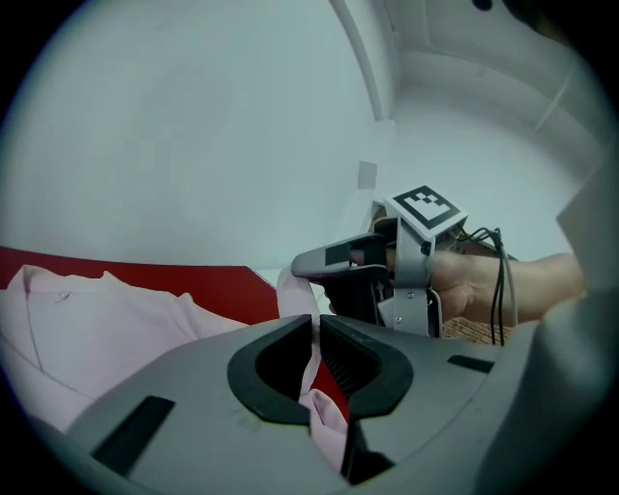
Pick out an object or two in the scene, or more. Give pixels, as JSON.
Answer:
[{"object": "pink robe", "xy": [312, 372]}]

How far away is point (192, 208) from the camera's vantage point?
1.051ft

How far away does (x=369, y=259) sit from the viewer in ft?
0.42

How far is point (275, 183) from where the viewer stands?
20.25 inches

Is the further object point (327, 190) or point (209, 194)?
point (327, 190)

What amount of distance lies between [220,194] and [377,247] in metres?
0.43

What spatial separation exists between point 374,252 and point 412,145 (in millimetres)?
1462

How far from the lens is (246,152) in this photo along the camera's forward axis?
37.8 centimetres

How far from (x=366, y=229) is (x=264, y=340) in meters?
1.28

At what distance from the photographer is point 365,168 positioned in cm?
102.4

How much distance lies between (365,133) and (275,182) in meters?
0.93

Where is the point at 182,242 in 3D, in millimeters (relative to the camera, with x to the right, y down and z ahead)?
(-360, -7, 323)

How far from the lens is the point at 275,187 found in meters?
0.52

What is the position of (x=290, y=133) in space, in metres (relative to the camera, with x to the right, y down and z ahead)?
(-0.085, -0.419, 0.471)

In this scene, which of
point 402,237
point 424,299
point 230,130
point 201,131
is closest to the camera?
point 424,299

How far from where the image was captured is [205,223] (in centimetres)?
36.4

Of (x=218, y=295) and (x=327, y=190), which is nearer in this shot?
(x=218, y=295)

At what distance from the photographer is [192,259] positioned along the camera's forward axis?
361 millimetres
